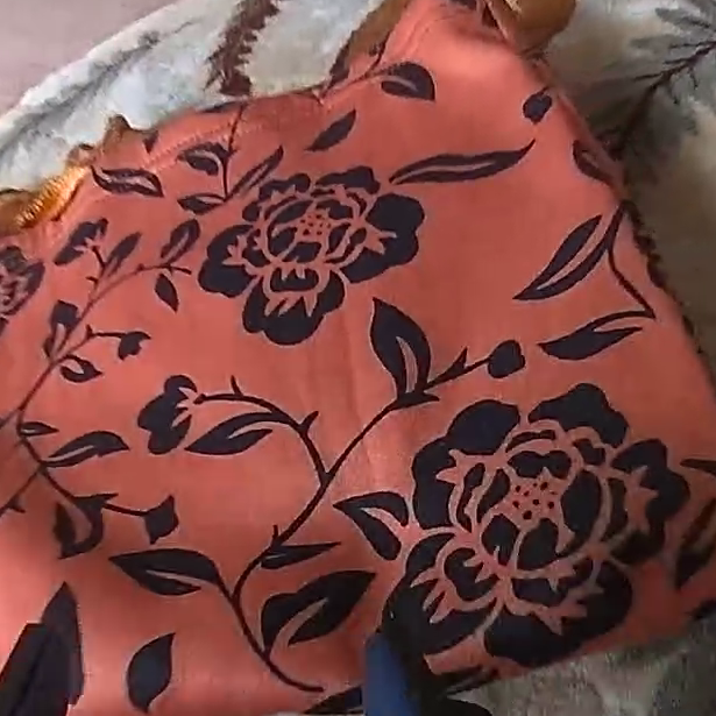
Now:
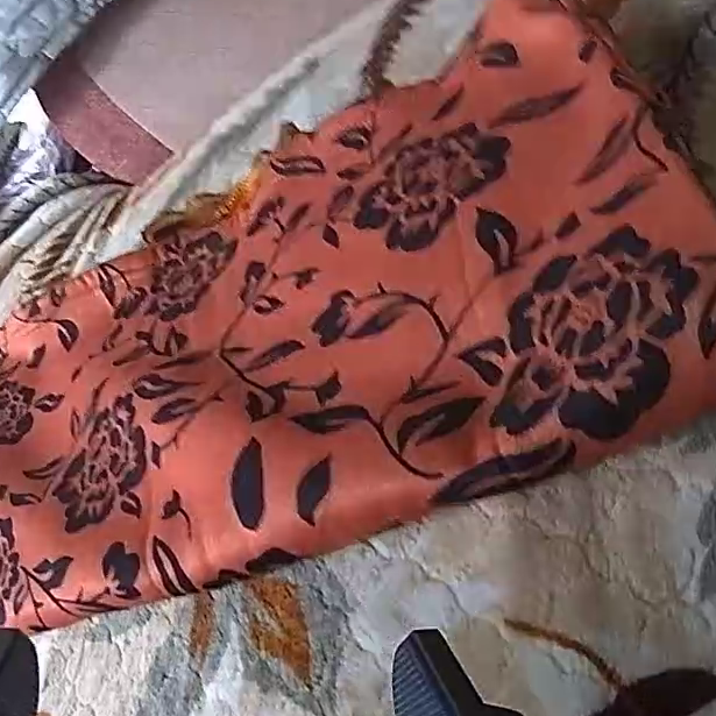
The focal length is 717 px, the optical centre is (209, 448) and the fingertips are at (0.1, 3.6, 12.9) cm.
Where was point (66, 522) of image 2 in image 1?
out of view
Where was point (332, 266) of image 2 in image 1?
[167, 335]
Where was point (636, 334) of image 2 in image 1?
[599, 553]
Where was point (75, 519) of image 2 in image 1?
out of view
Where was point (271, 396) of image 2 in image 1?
[86, 516]
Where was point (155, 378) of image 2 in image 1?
out of view
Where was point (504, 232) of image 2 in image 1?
[412, 343]
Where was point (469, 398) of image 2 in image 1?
[354, 573]
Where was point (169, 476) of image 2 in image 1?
out of view
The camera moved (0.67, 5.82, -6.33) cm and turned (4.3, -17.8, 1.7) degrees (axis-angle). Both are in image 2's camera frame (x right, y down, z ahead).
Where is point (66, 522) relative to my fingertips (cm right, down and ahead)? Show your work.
Same point in image 1: out of view, so can't triangulate
Depth ~ 34.1 cm
Right of the camera = (x - centre x) * depth / focal length = (66 - 209) * 34.1 / 717 = -6.8 cm
Down from the camera = (y - centre y) * depth / focal length = (522 - 448) * 34.1 / 717 = 3.5 cm
From the fingertips = (right, down, depth) - fingertips = (-6.8, 3.5, 34.1) - (0.1, 3.6, 12.9) = (-6.9, -0.1, 21.2) cm
Between the fingers? no
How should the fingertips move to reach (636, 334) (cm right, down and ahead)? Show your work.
Same point in image 1: (599, 553)
Lens distortion: noticeable, but triangulation still works here
With the camera's turn undone = (599, 553) rotated by (-4.3, 17.8, -1.7) degrees = (976, 627)
Disparity in x = 976 - 636 = 340 px
Pixels from centre = 976 - 209 = 767 px
Depth = (focal length * move right - pixels from centre * move ahead) / disparity = (717 * 0.67 - 767 * (-6.33)) / 340 = (480.39 - (-4855.11)) / 340 = 5335.5 / 340 = 15.7 cm
Right of the camera ~ 10.8 cm
Down from the camera ~ -2.9 cm
From the fingertips = (right, down, depth) - fingertips = (10.8, -2.9, 15.7) - (0.1, 3.6, 12.9) = (10.7, -6.5, 2.8) cm
Between the fingers? no
